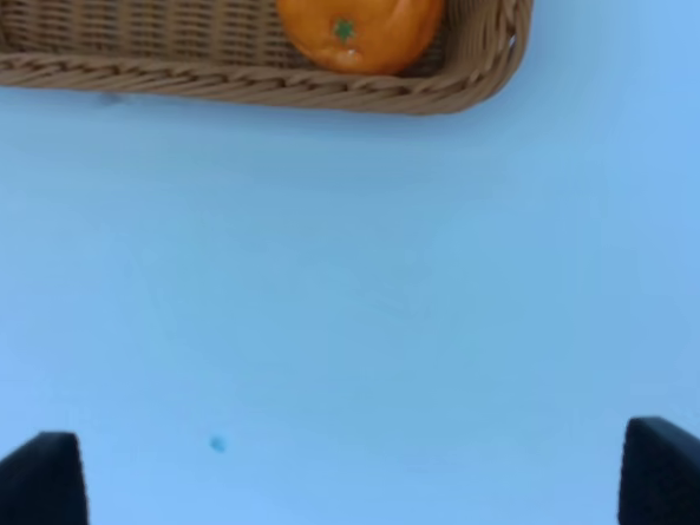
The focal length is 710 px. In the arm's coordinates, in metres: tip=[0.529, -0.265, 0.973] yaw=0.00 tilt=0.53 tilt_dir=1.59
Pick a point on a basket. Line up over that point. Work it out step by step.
Basket: at (246, 87)
Going straight down, the gripper lands at: (341, 407)
Gap right in the picture ≈ -0.044 m
Gap up in the picture ≈ 0.149 m
Picture right, in the arm's axes = (cos(yaw), sin(yaw)) = (cos(0.00), sin(0.00)) = (1.000, 0.000)
Picture up, in the arm's axes = (-sin(yaw), cos(yaw)) = (0.000, 1.000)
Move = gap right * picture right + gap up * picture up = -0.044 * (1.000, 0.000) + 0.149 * (0.000, 1.000) = (-0.044, 0.149) m
Goal = tip + move = (0.529, -0.265) + (-0.044, 0.149) = (0.485, -0.116) m
Distance to move = sqrt((-0.044)^2 + 0.149^2) = 0.155 m
Lined up to begin with (within 0.02 m)? 0.155 >= 0.02, so no
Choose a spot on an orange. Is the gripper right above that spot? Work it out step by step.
Orange: at (357, 21)
Going straight down, the gripper lands at: (341, 407)
Gap right in the picture ≈ 0.008 m
Gap up in the picture ≈ 0.179 m
Picture right, in the arm's axes = (cos(yaw), sin(yaw)) = (cos(0.00), sin(0.00)) = (1.000, 0.000)
Picture up, in the arm's axes = (-sin(yaw), cos(yaw)) = (0.000, 1.000)
Move = gap right * picture right + gap up * picture up = 0.008 * (1.000, 0.000) + 0.179 * (0.000, 1.000) = (0.008, 0.179) m
Goal = tip + move = (0.529, -0.265) + (0.008, 0.179) = (0.537, -0.086) m
Distance to move = sqrt(0.008^2 + 0.179^2) = 0.179 m
Lined up (within 0.02 m)? 0.179 >= 0.02, so no
